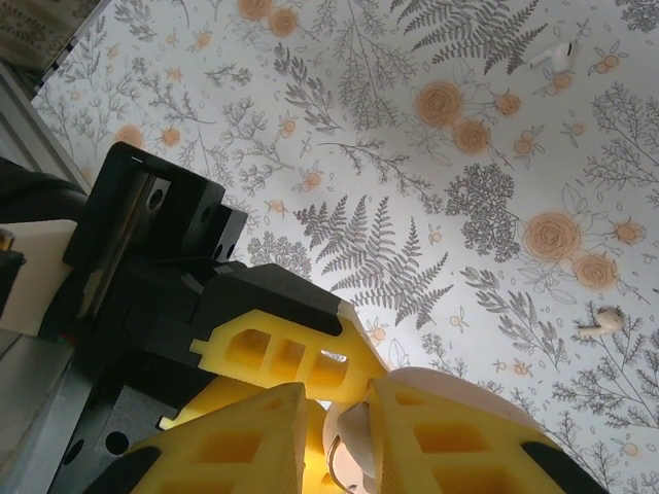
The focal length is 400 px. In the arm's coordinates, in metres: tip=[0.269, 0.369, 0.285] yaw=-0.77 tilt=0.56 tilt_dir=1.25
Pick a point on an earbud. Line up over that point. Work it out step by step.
Earbud: pixel (559, 54)
Spot straight below the gripper: (355, 377)
Gap right in the image ≈ 0.124 m
Gap up in the image ≈ 0.205 m
Image right, in the arm's axes = (cos(yaw), sin(yaw)) = (cos(-0.77), sin(-0.77)) = (0.718, -0.696)
Image up, in the arm's axes = (-sin(yaw), cos(yaw)) = (0.696, 0.718)
Move = gap right * image right + gap up * image up = 0.124 * (0.718, -0.696) + 0.205 * (0.696, 0.718) = (0.232, 0.061) m
Goal = tip + move = (0.269, 0.369) + (0.232, 0.061) = (0.501, 0.430) m
Distance to move = sqrt(0.232^2 + 0.061^2) = 0.240 m
Lined up to begin with (within 0.02 m)? 0.240 >= 0.02, so no
